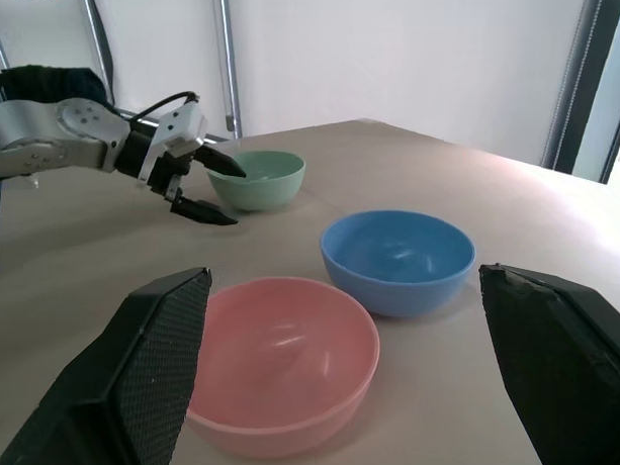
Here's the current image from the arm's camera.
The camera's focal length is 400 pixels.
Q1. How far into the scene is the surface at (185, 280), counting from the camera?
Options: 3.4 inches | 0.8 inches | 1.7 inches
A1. 3.4 inches

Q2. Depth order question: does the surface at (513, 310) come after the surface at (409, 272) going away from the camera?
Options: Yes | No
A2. No

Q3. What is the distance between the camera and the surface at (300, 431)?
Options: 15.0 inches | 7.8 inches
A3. 7.8 inches

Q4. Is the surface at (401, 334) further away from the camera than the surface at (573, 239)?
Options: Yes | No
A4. No

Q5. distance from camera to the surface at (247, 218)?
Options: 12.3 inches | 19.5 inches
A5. 19.5 inches

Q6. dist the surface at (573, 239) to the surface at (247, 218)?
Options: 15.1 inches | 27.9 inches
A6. 15.1 inches

